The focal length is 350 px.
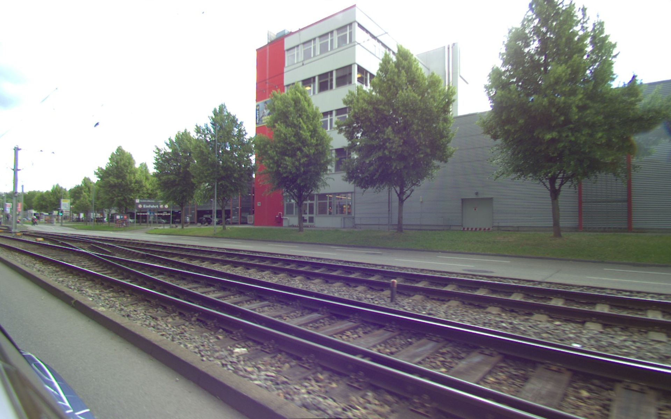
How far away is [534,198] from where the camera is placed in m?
25.0

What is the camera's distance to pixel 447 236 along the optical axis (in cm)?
2184

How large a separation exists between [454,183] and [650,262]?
1562 cm

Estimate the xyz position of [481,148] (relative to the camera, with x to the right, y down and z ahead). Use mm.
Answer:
(11834, -4589, 27358)

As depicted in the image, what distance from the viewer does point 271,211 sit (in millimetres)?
42435

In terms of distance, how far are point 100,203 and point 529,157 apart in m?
69.7

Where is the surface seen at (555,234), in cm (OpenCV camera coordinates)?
(1261, 141, 1954)

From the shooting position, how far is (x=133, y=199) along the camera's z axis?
56.0 meters

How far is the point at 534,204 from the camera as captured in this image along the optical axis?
24.9m

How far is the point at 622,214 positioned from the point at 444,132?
486 inches

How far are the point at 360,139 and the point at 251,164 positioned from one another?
59.2 ft

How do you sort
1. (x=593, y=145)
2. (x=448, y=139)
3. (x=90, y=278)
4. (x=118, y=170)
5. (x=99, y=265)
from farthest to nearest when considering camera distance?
1. (x=118, y=170)
2. (x=448, y=139)
3. (x=593, y=145)
4. (x=99, y=265)
5. (x=90, y=278)

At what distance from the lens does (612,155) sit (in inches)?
613

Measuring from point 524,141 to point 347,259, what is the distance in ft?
40.5

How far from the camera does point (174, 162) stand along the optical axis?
40469mm

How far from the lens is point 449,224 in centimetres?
2851

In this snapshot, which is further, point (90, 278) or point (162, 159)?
point (162, 159)

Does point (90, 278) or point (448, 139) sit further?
point (448, 139)

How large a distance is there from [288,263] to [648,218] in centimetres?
2299

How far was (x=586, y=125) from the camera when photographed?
17284 millimetres

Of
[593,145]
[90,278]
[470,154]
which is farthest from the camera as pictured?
[470,154]

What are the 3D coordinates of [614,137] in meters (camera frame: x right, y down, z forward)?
(13.33, -3.22, 16.37)

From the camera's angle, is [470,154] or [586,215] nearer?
[586,215]
